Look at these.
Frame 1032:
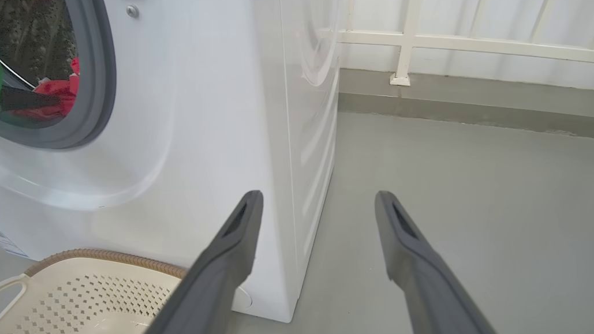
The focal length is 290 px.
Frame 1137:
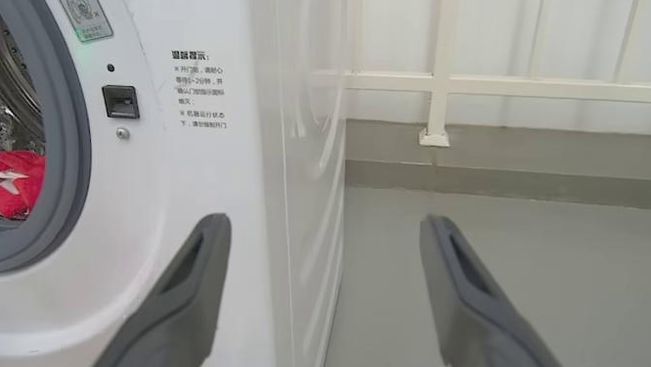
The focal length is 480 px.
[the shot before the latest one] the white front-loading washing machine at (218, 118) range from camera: 8.8 inches
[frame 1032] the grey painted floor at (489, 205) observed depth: 25.5 inches
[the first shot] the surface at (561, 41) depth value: 35.1 inches
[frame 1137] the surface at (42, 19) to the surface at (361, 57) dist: 39.1 inches
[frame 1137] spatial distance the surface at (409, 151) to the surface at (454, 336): 44.1 inches
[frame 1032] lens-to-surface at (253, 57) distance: 7.5 inches
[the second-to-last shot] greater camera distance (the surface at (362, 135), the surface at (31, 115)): The surface at (362, 135)
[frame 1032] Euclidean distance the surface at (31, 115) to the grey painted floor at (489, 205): 33.3 inches
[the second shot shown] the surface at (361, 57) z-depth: 48.1 inches
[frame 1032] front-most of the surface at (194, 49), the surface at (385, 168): The surface at (194, 49)
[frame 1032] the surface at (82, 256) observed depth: 16.1 inches
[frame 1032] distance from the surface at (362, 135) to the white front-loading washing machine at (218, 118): 29.3 inches
